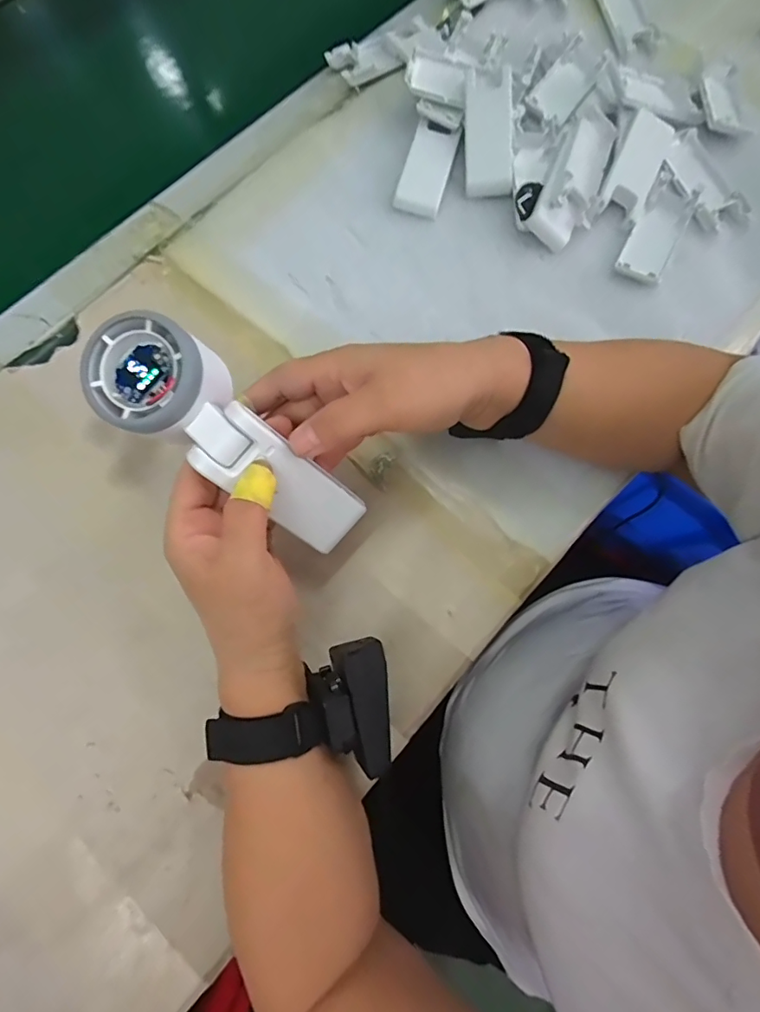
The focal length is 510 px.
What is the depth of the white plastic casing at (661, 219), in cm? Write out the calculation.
Edges: (672, 175), (620, 275)
Real size: about 9.4 cm
Size in pixels = sqrt((672 - 620)^2 + (275 - 175)^2) = 113 px
Depth = focal length * real size / size in pixels = 510 * 9.4 / 113 = 42.4 cm
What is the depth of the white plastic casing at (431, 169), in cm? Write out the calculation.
Edges: (439, 128), (412, 214)
Real size: about 7.8 cm
Size in pixels = sqrt((439 - 412)^2 + (214 - 128)^2) = 90 px
Depth = focal length * real size / size in pixels = 510 * 7.8 / 90 = 44.2 cm
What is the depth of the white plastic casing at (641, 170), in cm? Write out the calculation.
Edges: (646, 109), (601, 212)
Real size: about 9.5 cm
Size in pixels = sqrt((646 - 601)^2 + (212 - 109)^2) = 112 px
Depth = focal length * real size / size in pixels = 510 * 9.5 / 112 = 43.3 cm
